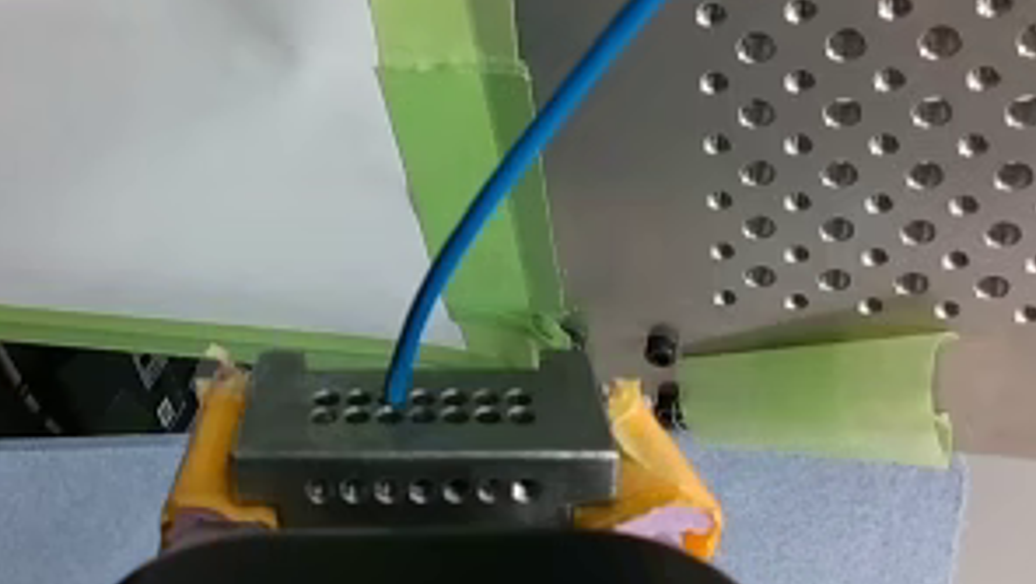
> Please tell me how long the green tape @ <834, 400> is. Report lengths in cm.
7.4 cm
